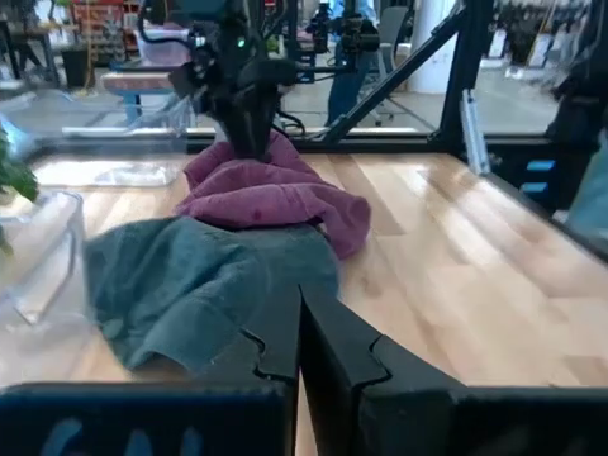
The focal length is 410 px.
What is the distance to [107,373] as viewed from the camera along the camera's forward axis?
289mm

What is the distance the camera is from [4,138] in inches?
17.85

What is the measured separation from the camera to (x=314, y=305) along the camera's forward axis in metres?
0.088

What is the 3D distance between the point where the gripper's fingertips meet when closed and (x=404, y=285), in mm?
320

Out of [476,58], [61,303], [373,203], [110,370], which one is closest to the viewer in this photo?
[110,370]

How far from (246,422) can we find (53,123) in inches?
33.26

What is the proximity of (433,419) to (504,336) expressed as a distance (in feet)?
1.163

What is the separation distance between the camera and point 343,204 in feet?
1.406

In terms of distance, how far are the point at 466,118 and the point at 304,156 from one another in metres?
0.296

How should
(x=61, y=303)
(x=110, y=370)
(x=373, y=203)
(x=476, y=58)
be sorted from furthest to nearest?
(x=476, y=58) → (x=373, y=203) → (x=61, y=303) → (x=110, y=370)

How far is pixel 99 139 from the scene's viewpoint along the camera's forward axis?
0.736 m

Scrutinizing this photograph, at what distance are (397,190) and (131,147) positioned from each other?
48.0 centimetres

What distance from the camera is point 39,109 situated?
670mm

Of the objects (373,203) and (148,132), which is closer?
(373,203)

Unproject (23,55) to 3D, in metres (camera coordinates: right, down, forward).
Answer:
(-2.803, -1.733, 3.851)

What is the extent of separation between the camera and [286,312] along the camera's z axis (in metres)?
0.084

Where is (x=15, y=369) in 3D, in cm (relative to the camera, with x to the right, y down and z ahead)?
(-21.4, 10.5, 28.4)

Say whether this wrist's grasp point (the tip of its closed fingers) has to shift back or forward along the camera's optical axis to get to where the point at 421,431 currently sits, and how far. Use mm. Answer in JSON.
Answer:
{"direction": "back", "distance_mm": 66}

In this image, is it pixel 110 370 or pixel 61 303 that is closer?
pixel 110 370

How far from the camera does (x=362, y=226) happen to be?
17.76 inches

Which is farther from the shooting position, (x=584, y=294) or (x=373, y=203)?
(x=373, y=203)

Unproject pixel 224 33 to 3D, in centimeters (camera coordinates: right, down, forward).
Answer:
(-9.0, -22.1, 46.1)

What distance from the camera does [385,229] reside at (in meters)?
0.520

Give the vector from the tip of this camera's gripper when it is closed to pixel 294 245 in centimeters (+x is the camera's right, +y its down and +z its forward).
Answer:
(-0.9, -0.5, 24.3)

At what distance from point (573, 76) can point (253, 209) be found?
729 mm

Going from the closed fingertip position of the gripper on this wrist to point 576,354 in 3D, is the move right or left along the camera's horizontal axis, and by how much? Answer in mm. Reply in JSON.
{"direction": "right", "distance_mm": 214}

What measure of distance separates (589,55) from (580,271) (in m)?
0.507
